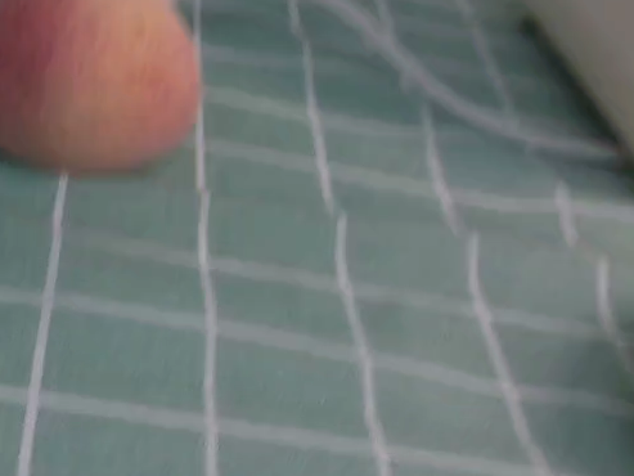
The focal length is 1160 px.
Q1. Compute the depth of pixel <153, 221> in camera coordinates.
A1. 36 centimeters

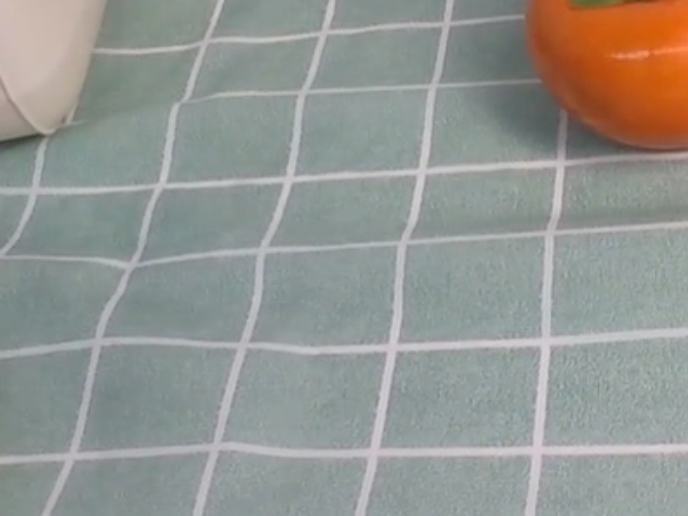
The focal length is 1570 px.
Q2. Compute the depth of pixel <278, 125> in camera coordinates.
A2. 57 centimeters

